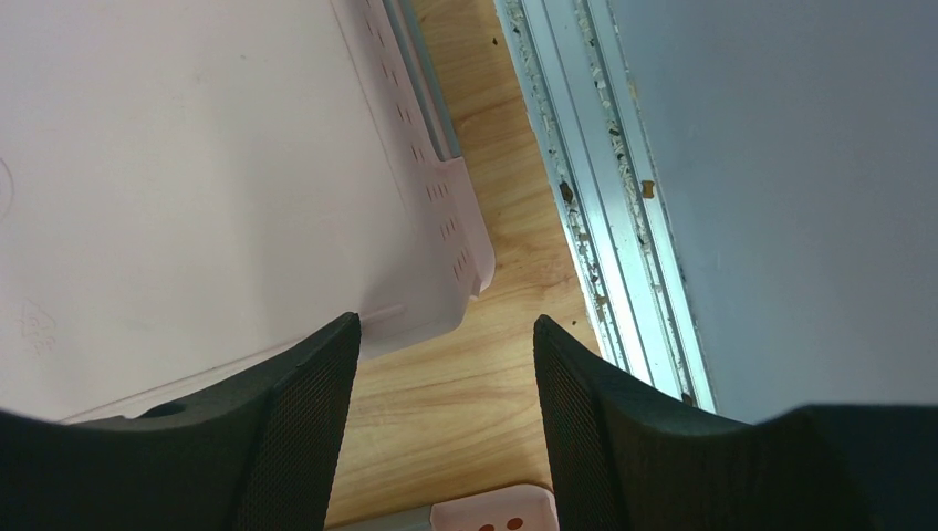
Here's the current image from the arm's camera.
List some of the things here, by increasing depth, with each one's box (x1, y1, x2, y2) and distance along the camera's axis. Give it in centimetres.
1. white plastic part: [0, 0, 494, 421], 14.9 cm
2. metal rail: [496, 0, 716, 412], 25.6 cm

